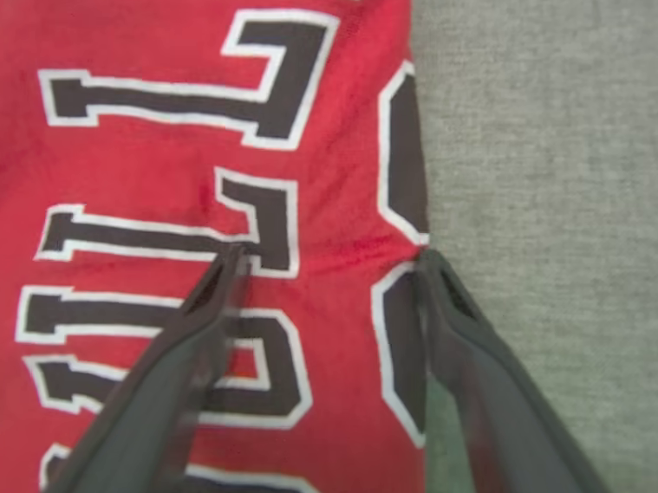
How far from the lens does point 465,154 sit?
0.347 ft

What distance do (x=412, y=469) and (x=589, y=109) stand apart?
94mm

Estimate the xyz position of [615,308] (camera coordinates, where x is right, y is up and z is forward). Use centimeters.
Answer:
(6.6, -1.4, 9.5)

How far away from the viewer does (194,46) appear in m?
0.09

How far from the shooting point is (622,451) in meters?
0.09

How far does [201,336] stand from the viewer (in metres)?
0.08

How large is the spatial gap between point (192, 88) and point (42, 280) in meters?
0.06

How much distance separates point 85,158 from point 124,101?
17 millimetres

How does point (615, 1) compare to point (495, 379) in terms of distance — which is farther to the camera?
point (615, 1)

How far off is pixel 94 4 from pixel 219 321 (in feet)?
0.23

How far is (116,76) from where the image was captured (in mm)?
93

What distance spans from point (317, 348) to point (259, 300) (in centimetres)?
1.7

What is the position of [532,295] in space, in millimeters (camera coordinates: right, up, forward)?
(48, -11, 99)

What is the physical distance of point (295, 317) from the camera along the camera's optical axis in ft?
0.31

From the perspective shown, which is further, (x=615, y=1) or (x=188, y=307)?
(x=615, y=1)

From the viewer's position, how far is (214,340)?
0.265 feet

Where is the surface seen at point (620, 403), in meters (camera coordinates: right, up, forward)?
(0.065, -0.035, 0.093)

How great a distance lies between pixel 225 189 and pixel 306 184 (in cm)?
1.9

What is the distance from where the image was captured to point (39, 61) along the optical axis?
0.10 meters

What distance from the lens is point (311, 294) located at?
9.6cm
